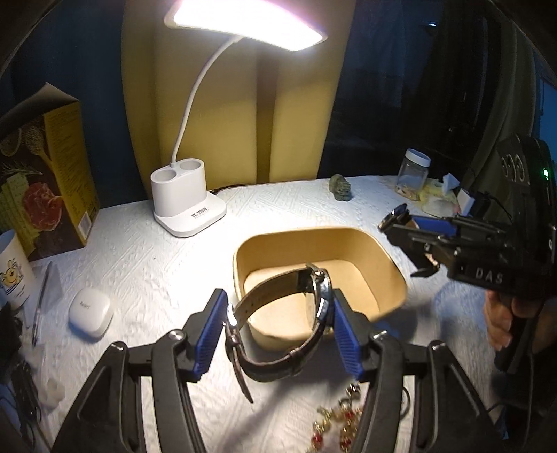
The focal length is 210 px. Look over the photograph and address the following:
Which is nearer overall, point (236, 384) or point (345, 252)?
point (236, 384)

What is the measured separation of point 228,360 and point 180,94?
0.343m

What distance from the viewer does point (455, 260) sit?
0.334 feet

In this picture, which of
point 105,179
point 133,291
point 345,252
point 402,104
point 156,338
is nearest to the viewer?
point 156,338

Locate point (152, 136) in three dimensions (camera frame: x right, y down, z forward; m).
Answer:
(-0.211, -0.174, 0.292)

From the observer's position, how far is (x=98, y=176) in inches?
11.18

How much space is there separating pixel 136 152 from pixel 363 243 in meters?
0.404

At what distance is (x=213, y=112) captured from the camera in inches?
11.38

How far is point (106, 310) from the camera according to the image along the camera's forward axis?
6.37 inches

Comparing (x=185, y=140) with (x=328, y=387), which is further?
(x=185, y=140)

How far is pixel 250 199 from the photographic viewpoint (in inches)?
14.71

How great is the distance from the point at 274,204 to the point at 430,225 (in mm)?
256

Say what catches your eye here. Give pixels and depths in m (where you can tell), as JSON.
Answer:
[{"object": "mug", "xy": [12, 268]}, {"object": "lit white desk lamp", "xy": [188, 206], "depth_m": 0.310}, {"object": "yellow carton", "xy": [45, 167]}, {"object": "white earbud case", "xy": [91, 312]}, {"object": "brown-strap watch", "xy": [279, 362]}, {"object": "tan box", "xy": [393, 268], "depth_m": 0.205}]

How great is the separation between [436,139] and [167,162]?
81.7 centimetres

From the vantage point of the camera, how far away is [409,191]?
44.5cm

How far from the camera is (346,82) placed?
0.359 meters

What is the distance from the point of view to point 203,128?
301 mm

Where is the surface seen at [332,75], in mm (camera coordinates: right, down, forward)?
(96, -272, 272)
